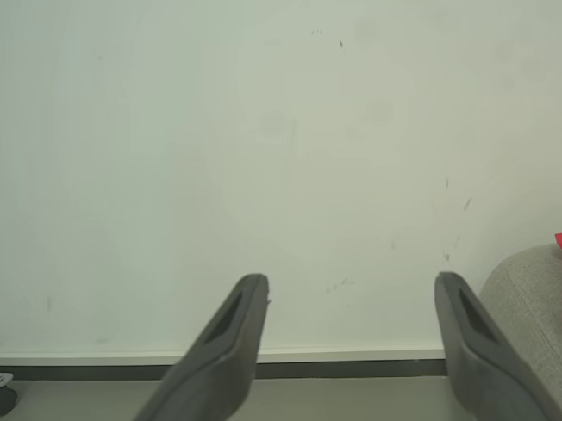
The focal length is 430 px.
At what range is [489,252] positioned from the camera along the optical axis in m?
0.631

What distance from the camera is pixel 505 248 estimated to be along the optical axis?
0.622 meters

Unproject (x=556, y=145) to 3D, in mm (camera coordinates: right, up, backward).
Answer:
(404, 103, -562)

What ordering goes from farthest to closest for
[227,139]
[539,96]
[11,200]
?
[11,200] > [227,139] > [539,96]

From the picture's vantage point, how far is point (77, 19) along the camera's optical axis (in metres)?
0.689

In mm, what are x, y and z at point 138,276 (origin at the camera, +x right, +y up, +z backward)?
(-255, -123, -800)

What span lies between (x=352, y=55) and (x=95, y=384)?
0.804m

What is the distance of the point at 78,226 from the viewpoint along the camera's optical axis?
0.796m

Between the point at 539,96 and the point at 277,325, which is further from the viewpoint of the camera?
the point at 277,325

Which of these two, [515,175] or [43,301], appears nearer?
[515,175]

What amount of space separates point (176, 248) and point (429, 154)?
458 mm

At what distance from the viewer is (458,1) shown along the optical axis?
550 mm

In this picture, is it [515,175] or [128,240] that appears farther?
[128,240]

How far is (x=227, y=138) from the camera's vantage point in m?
0.687

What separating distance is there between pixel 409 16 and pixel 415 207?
26.7 cm

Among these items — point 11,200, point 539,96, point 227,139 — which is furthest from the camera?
point 11,200

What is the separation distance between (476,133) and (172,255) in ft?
1.787

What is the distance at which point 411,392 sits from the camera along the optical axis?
69.7cm

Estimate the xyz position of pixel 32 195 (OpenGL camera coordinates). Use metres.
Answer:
(-0.417, 0.020, -0.798)

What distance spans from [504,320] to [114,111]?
25.28 inches

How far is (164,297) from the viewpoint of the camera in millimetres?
803

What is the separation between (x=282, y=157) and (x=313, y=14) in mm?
201

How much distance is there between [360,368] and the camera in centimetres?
74.9
